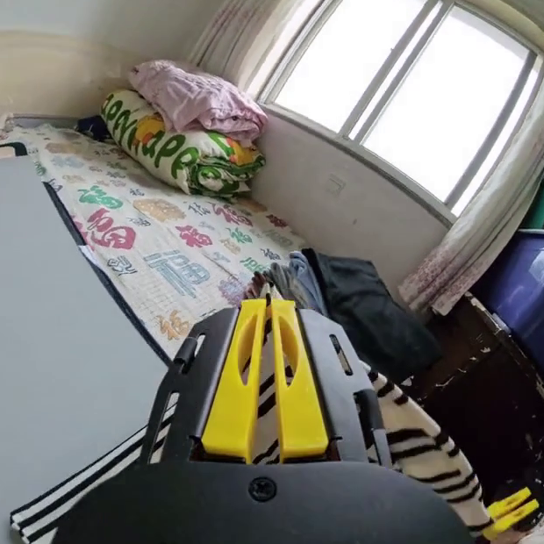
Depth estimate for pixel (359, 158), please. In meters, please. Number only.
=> 1.265
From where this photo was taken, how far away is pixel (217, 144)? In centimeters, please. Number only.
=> 114.2
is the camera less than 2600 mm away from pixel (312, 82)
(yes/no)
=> yes
